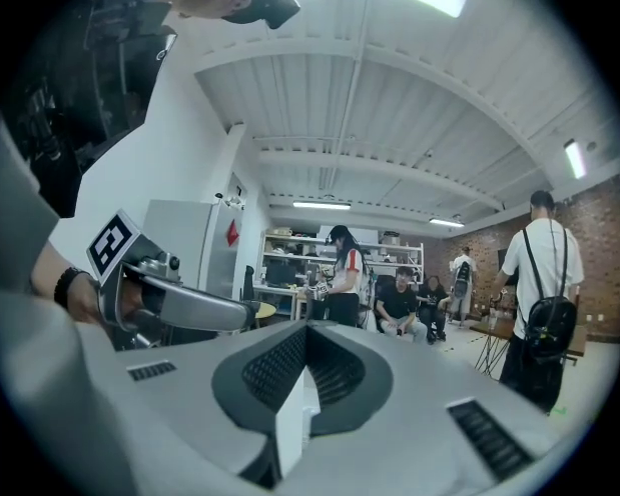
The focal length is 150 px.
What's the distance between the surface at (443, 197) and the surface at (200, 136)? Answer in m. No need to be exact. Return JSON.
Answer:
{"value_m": 4.4}
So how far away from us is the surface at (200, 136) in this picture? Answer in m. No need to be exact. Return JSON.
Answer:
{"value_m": 1.1}
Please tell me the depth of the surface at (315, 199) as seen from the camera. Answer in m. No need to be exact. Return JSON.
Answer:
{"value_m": 3.8}
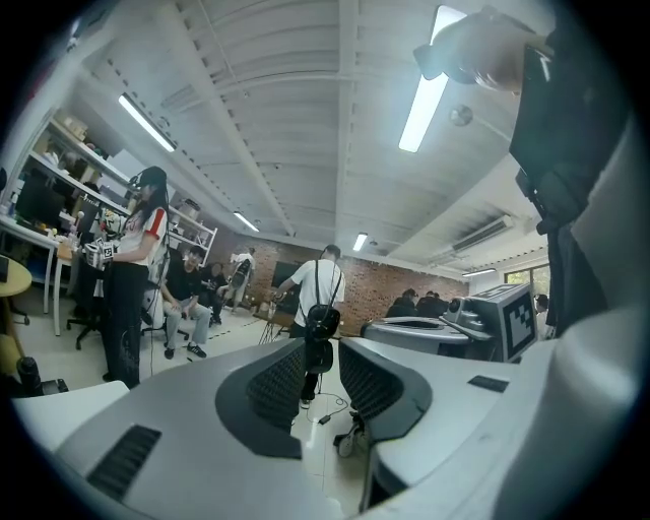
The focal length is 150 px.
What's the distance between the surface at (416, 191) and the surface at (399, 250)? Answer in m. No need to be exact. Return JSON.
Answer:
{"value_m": 2.6}
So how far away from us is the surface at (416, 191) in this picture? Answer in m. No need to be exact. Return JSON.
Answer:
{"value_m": 2.1}
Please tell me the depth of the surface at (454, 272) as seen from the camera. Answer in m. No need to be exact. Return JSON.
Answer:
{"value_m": 4.7}
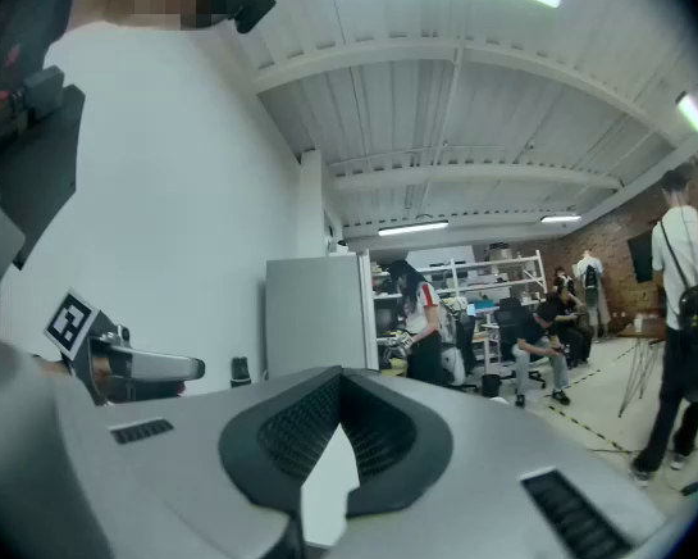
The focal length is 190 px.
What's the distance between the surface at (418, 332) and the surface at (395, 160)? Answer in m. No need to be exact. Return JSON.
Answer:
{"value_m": 2.0}
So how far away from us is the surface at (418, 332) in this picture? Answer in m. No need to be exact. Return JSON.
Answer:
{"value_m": 1.5}
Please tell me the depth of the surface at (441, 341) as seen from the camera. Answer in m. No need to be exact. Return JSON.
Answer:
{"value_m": 1.5}
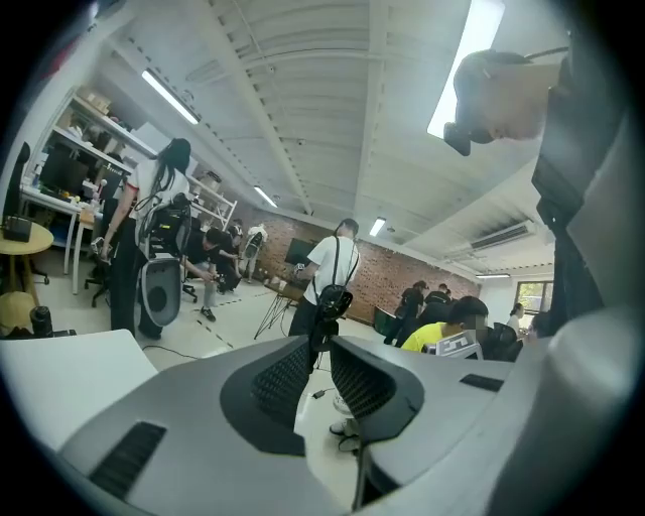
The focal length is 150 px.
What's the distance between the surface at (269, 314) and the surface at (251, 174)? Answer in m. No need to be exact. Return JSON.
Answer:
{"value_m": 3.8}
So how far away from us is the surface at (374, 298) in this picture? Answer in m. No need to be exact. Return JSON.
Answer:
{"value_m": 4.6}
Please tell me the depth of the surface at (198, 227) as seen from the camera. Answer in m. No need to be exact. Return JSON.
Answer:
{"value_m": 2.0}
